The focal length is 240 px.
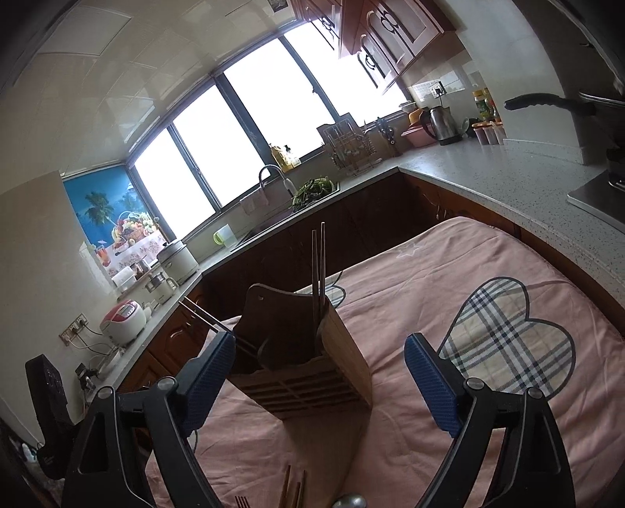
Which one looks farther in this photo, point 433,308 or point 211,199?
point 211,199

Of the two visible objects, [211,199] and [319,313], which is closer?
[319,313]

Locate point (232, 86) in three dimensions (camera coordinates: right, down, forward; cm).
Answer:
(-74.1, -157.9, 154.9)

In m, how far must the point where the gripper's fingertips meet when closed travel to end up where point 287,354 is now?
0.15

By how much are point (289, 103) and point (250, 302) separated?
195.2 centimetres

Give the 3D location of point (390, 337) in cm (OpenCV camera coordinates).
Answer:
(10.8, 10.3, 33.4)

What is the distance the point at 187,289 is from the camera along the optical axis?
1.34 meters

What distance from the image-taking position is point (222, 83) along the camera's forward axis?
4.998 ft

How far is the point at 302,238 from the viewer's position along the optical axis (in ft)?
4.48

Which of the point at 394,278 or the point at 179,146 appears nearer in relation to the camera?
the point at 394,278

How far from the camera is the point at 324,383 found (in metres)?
0.23

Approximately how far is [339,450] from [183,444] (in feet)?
0.81

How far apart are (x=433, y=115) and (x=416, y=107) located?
0.70 meters

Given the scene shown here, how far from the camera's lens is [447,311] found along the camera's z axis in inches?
12.26

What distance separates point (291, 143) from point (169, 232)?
153.4cm

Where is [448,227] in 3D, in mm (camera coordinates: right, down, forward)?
(293, -91, 478)

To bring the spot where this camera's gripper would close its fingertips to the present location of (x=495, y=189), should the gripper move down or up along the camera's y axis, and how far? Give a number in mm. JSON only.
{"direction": "up", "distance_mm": 213}

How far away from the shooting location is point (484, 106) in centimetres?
70.2

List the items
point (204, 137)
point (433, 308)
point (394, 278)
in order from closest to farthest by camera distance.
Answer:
point (433, 308) → point (394, 278) → point (204, 137)

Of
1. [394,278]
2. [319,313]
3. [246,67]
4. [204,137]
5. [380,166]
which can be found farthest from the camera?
[204,137]

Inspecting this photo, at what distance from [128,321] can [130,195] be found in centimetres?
155.1

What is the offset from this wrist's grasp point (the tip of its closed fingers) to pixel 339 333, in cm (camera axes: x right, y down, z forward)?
(2.2, 3.3, 12.2)

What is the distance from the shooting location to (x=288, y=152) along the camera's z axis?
5.583ft

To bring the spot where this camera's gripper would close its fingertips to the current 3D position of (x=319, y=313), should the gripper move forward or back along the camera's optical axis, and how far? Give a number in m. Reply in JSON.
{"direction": "forward", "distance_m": 0.124}

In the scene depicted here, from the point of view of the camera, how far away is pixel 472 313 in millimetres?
276

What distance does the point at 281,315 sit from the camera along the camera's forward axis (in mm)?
271

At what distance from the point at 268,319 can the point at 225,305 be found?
148.6 centimetres
